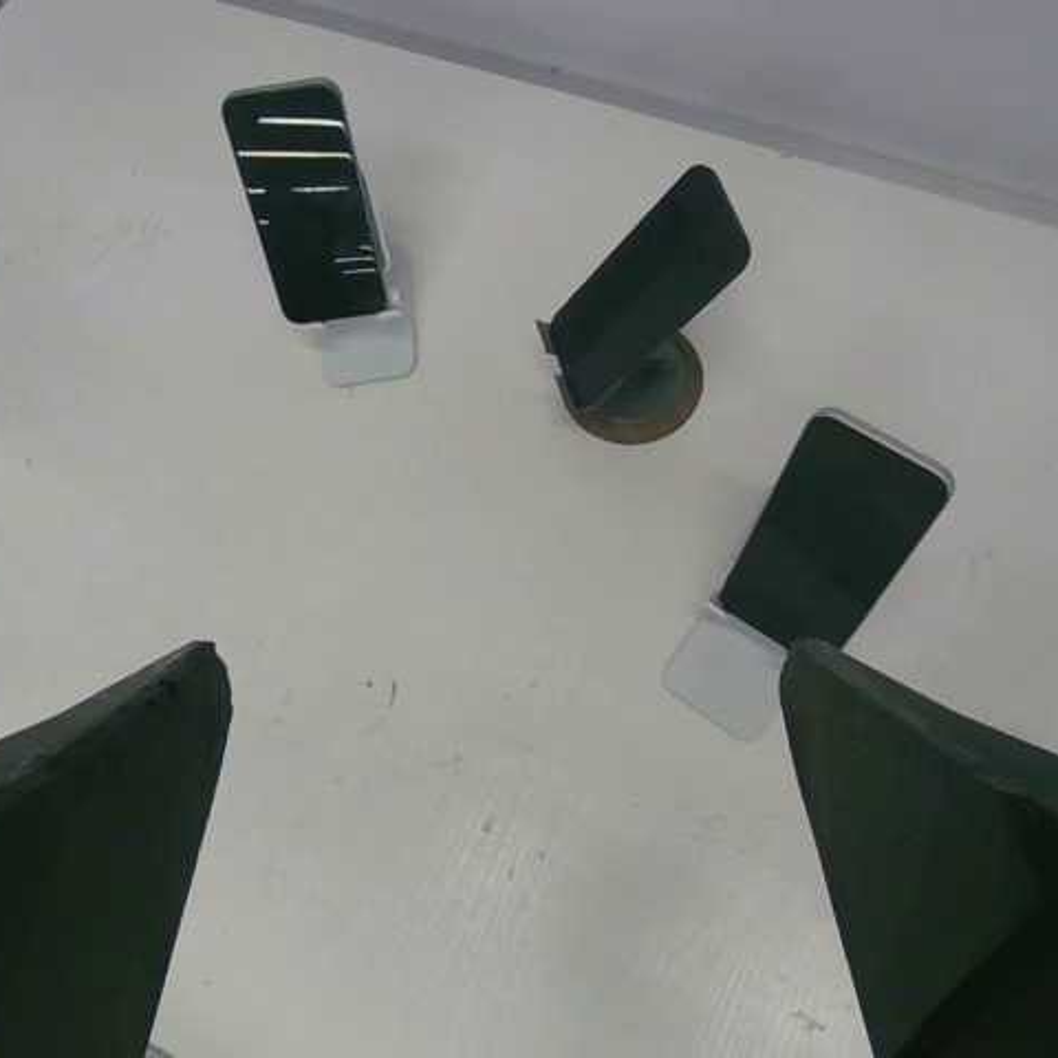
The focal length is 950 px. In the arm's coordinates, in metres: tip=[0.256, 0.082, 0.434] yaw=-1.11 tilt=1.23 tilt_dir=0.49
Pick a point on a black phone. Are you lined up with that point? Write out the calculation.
Black phone: at (856, 501)
Spot straight below the gripper: (597, 822)
Offset right in the image ≈ 0.128 m
Offset up in the image ≈ 0.133 m
Image right, in the arm's axes = (cos(yaw), sin(yaw)) = (cos(-1.11), sin(-1.11)) = (0.445, -0.896)
Image up, in the arm's axes = (-sin(yaw), cos(yaw)) = (0.896, 0.445)
Move = offset right × image right + offset up × image up = 0.128 × (0.445, -0.896) + 0.133 × (0.896, 0.445) = (0.176, -0.056) m
Target = tip + move = (0.256, 0.082) + (0.176, -0.056) = (0.432, 0.026) m
Distance to move = √(0.176² + (-0.056)²) = 0.185 m
Lined up (within 0.02 m)? 0.185 ≥ 0.02, so no
